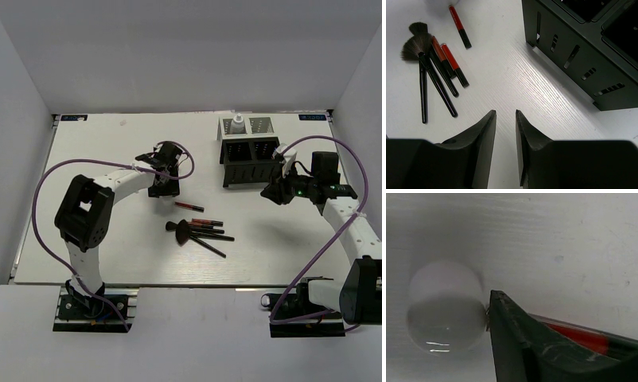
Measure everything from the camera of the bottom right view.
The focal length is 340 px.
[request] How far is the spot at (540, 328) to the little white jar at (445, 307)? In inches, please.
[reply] around 2.2 inches
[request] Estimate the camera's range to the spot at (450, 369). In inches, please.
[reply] around 7.6 inches
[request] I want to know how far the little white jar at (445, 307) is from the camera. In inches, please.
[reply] around 5.6 inches
